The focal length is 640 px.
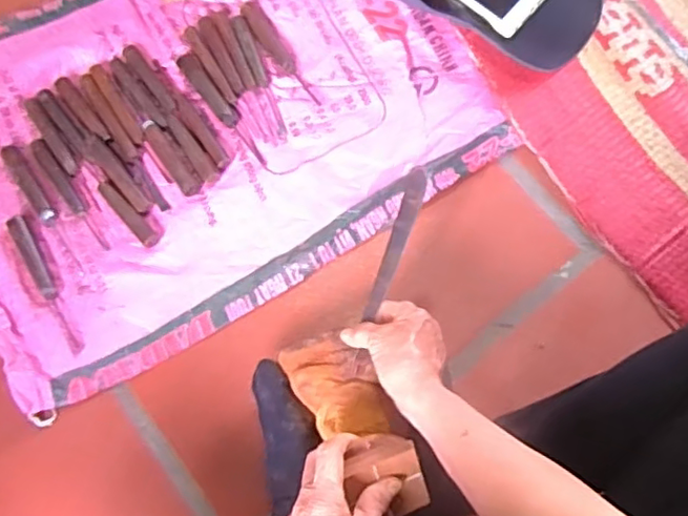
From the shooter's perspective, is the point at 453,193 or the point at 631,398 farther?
the point at 453,193

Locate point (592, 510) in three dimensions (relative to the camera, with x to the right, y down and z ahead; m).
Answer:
(0.155, 0.155, 0.390)

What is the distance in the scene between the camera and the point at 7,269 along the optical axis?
751 mm

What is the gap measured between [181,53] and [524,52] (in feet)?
1.435

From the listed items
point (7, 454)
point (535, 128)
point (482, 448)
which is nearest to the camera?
point (482, 448)

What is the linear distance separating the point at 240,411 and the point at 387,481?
24.2 centimetres

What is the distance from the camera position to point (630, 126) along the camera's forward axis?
773 mm

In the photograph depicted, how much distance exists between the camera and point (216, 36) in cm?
82.5

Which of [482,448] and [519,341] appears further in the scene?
[519,341]

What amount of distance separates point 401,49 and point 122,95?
35.3cm

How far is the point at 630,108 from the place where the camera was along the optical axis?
0.775m

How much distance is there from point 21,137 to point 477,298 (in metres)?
0.581

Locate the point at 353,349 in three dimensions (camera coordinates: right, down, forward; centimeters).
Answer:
(1.2, 9.0, 63.7)

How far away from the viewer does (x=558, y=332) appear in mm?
701

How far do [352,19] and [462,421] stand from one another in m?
0.553

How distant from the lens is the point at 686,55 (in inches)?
31.32

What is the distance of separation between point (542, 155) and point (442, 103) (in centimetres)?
13.8

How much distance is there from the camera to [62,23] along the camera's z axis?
32.94 inches

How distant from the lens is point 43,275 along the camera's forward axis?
29.48 inches

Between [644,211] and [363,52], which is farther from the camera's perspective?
[363,52]

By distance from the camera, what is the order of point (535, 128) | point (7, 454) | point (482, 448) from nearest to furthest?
point (482, 448), point (7, 454), point (535, 128)

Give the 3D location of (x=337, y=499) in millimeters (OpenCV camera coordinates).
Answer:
(-3, 186, 498)

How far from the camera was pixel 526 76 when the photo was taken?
2.601 feet
